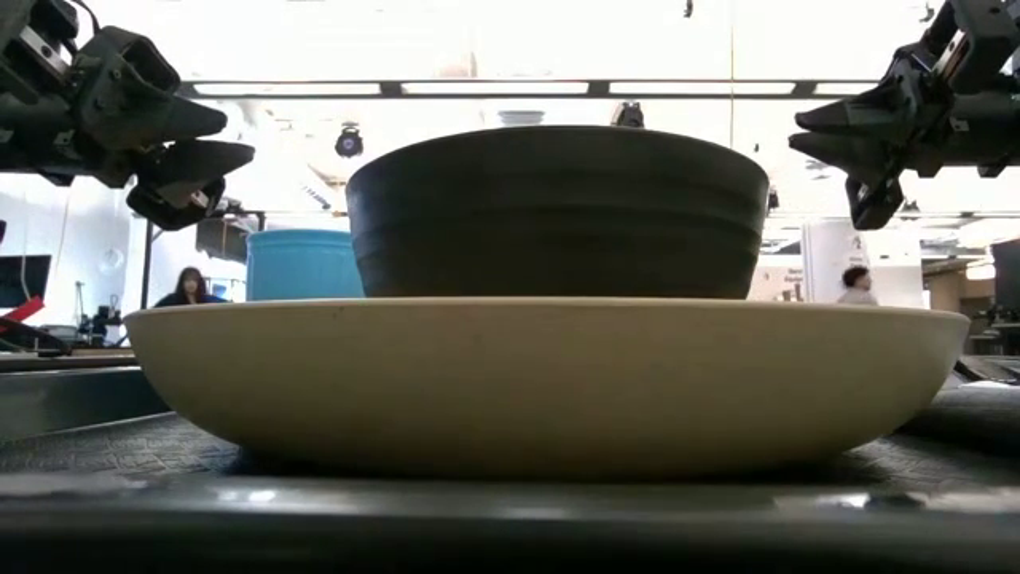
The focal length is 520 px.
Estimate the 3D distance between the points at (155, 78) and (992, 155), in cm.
62.0
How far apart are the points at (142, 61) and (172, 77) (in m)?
0.03
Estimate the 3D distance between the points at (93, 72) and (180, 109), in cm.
4.9
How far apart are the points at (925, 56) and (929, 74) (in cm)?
5.5
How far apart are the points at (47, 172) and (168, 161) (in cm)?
8.0
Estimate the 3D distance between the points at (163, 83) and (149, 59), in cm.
2.0
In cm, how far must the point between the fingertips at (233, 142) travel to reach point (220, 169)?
2.6
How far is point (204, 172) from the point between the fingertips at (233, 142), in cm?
3.4
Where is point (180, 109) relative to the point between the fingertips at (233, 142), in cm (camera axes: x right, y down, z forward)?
-2.4, -1.7, -1.8
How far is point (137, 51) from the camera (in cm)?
37.6
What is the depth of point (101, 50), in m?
0.36
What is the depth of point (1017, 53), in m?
0.39
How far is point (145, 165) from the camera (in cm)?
38.7
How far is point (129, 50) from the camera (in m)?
0.37
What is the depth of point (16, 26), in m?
0.28
